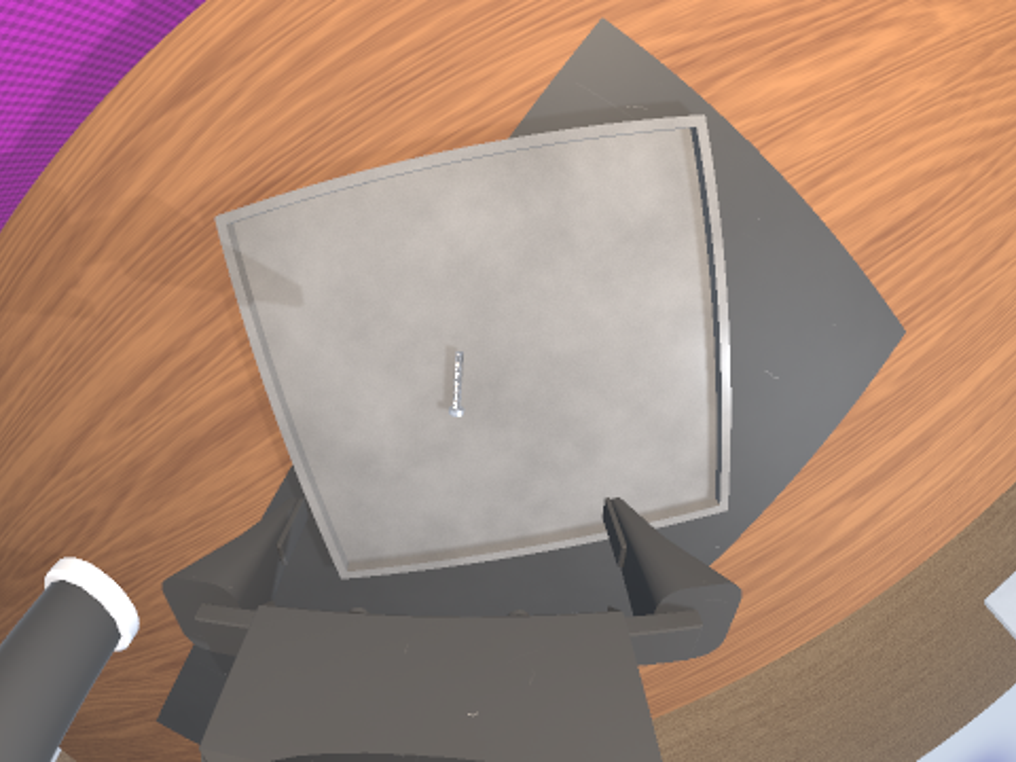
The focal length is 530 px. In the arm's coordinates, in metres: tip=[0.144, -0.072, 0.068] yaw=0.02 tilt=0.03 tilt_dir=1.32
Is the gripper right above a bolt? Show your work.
Bolt: pixel (458, 386)
Spot straight below the gripper: (461, 388)
Error right in the image ≈ -0.001 m
Error up in the image ≈ 0.003 m
Image right, in the arm's axes = (cos(yaw), sin(yaw)) = (cos(0.02), sin(0.02)) = (1.000, 0.020)
Image up, in the arm's axes = (-sin(yaw), cos(yaw)) = (-0.020, 1.000)
Move = error right × image right + error up × image up = -0.001 × (1.000, 0.020) + 0.003 × (-0.020, 1.000) = (-0.001, 0.003) m
Target = tip + move = (0.144, -0.072) + (-0.001, 0.003) = (0.143, -0.069) m
Distance to move = √((-0.001)² + 0.003²) = 0.003 m
Lined up (within 0.02 m)? 0.003 < 0.02, so yes
